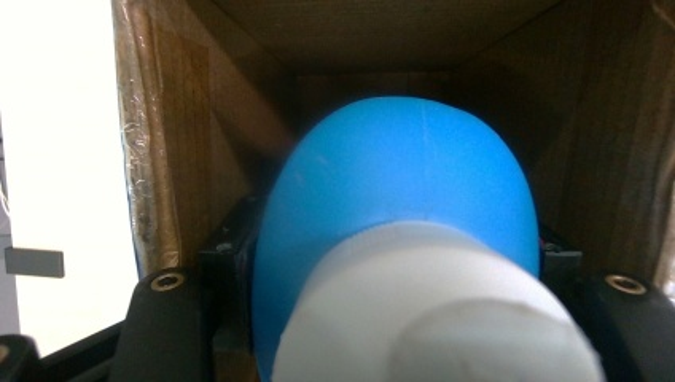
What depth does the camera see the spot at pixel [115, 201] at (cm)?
25.3 centimetres.
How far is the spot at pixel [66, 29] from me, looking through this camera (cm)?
23.5 centimetres.
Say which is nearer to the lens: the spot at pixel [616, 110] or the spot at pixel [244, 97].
The spot at pixel [616, 110].
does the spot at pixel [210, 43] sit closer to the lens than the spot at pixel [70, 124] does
Yes.
